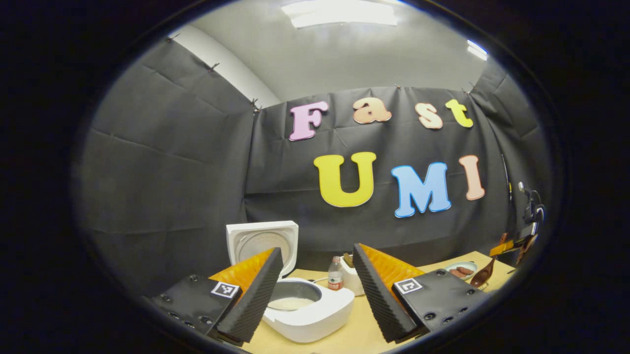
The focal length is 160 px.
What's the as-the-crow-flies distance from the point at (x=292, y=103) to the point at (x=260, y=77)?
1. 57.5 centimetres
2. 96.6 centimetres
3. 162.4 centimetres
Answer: 3
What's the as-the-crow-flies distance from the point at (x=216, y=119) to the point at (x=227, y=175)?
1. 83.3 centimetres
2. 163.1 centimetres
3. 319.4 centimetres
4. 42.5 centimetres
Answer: 4
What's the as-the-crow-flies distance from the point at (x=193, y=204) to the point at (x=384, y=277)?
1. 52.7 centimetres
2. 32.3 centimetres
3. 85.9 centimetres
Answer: 3
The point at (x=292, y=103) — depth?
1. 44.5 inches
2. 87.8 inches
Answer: 1
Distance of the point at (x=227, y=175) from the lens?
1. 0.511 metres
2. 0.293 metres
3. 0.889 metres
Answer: 3
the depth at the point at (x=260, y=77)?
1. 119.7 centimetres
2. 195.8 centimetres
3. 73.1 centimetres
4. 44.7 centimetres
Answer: 2
